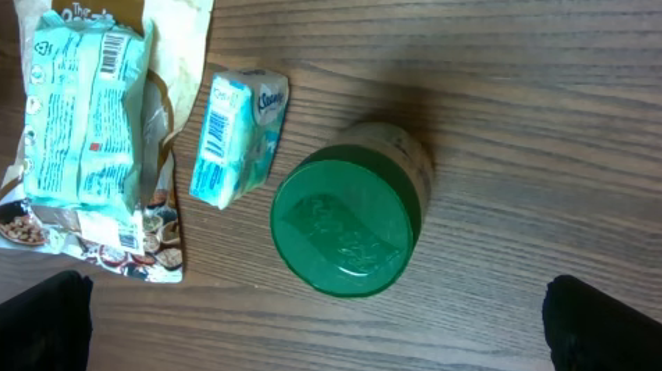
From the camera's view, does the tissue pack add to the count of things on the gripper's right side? no
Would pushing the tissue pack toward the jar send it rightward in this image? yes
